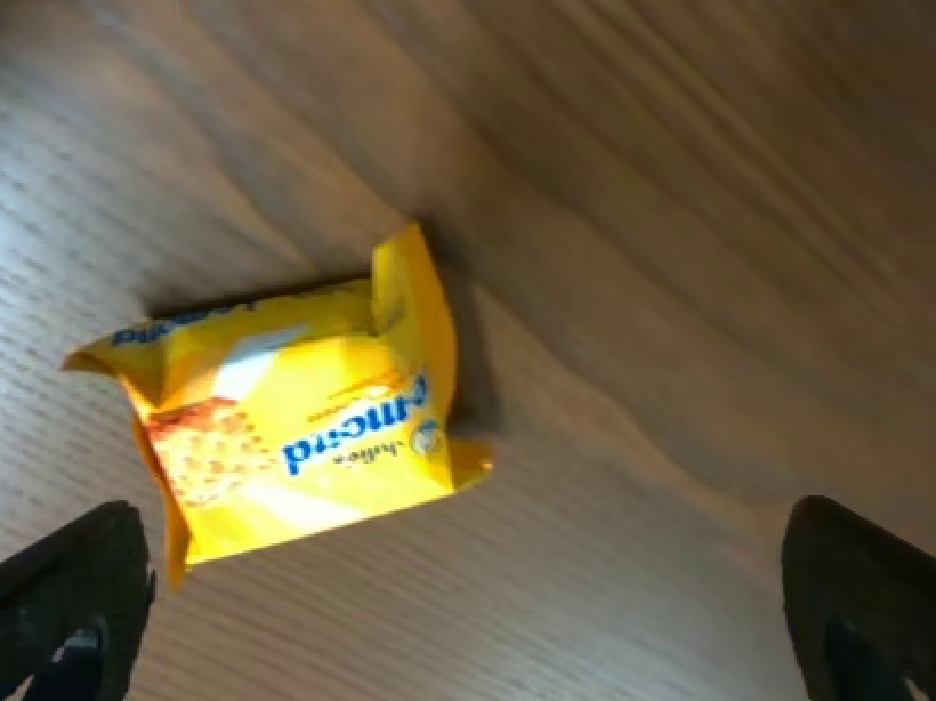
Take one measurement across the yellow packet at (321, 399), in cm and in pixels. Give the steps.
Actual size ≈ 6.7 cm
Edges: (147, 462), (455, 351)
Size in pixels = √((455 - 147)² + (462 - 351)²) = 327 px
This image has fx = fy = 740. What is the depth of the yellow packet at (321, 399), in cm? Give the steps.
Depth = focal length · actual size / size in pixels = 740 · 6.7 / 327 = 15.2 cm
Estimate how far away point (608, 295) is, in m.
0.18
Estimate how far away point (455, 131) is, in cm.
15.8
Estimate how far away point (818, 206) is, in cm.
17.9
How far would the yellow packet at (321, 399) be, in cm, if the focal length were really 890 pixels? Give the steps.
Depth = focal length · actual size / size in pixels = 890 · 6.7 / 327 = 18.2 cm
